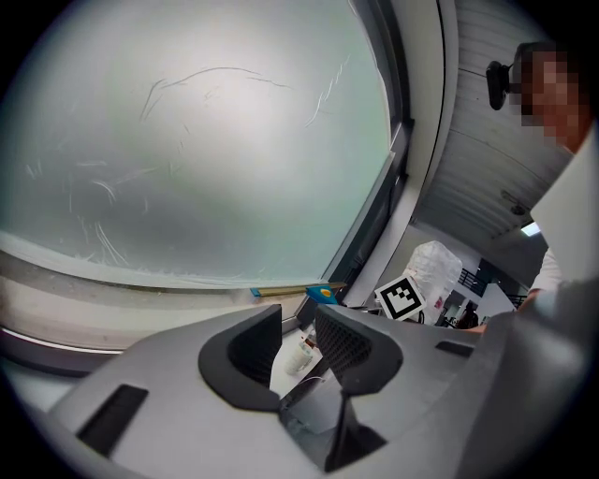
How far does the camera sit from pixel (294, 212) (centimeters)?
I'd estimate 49.8 centimeters.
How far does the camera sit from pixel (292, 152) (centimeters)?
I'd estimate 37.3 centimeters.
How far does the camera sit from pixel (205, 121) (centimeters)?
I'd estimate 19.5 centimeters.
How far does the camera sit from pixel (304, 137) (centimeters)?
I'd estimate 37.4 centimeters.
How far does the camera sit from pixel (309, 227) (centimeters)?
I'd estimate 61.0 centimeters.
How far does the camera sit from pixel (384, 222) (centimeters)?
I'd estimate 169.3 centimeters.
